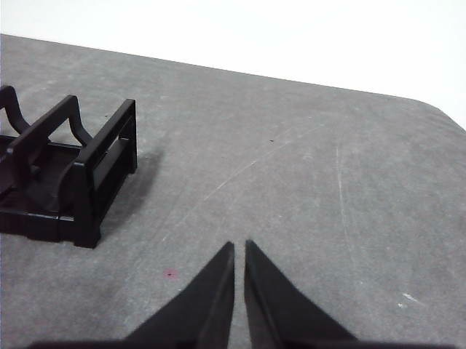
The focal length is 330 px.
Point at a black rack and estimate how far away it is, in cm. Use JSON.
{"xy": [59, 188], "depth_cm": 26.8}
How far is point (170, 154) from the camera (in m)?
0.39
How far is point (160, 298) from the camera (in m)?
0.23
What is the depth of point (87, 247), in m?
0.26
